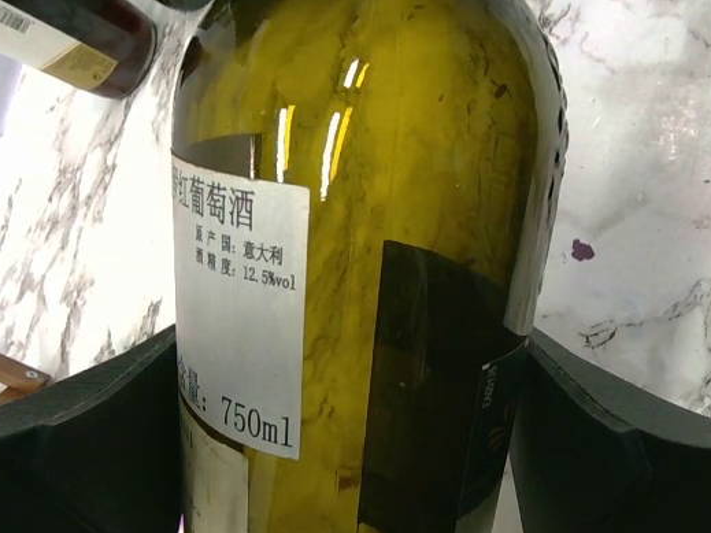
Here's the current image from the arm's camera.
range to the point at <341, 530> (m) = 0.091
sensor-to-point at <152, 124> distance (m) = 0.391
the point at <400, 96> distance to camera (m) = 0.072
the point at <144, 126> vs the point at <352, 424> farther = point at <144, 126>
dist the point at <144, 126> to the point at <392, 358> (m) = 0.371
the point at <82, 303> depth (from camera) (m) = 0.400
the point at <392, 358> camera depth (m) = 0.082
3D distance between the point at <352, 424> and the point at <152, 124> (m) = 0.362
